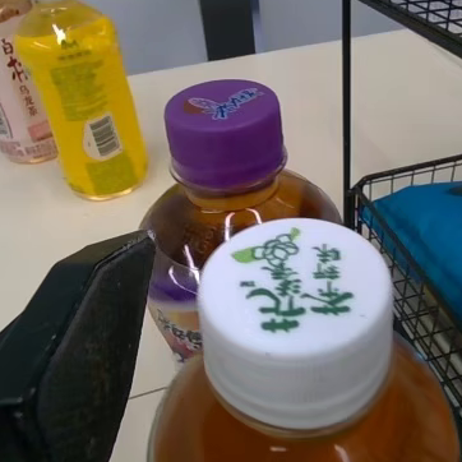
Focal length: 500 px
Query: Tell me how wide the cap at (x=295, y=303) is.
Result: Around 26mm
